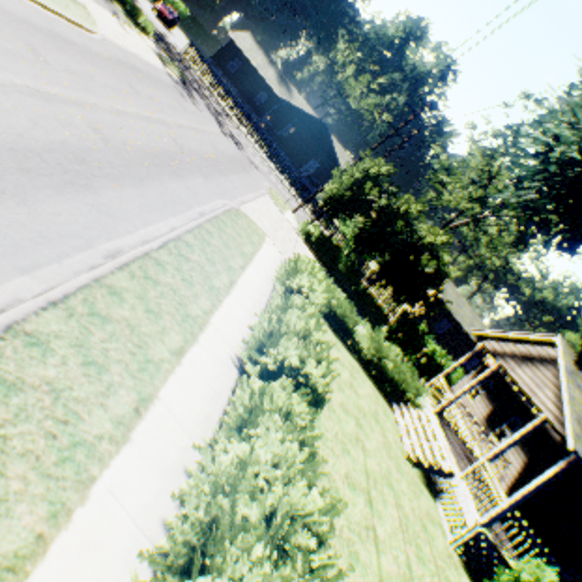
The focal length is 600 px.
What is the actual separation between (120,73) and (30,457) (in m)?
19.1

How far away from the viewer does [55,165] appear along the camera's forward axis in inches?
437

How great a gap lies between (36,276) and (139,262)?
10.8 ft

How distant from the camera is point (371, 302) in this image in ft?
128

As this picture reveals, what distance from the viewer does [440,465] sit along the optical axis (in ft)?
70.6

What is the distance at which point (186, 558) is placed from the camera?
6855 mm

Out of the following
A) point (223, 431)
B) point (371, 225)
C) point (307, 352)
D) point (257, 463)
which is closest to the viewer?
point (257, 463)

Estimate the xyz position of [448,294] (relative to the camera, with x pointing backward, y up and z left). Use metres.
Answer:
(-69.95, 0.24, -17.65)

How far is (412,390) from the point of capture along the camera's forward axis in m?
25.9

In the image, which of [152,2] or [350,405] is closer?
[350,405]

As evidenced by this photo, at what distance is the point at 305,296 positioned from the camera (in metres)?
19.9

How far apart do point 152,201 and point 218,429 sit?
7263mm

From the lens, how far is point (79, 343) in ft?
26.4

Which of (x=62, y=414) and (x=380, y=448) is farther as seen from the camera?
(x=380, y=448)

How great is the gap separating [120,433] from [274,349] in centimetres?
580

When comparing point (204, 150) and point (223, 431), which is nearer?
point (223, 431)

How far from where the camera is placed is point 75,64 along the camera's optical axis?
17010mm

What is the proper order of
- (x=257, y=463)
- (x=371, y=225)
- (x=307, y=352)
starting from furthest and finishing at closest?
(x=371, y=225) → (x=307, y=352) → (x=257, y=463)

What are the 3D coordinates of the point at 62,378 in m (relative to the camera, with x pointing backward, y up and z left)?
(-7.30, -0.96, 2.71)

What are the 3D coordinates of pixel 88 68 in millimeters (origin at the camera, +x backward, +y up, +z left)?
(-18097, 7215, 6561)

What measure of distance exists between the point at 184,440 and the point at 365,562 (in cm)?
542

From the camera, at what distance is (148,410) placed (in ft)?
28.3

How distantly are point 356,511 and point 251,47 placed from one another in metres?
64.3
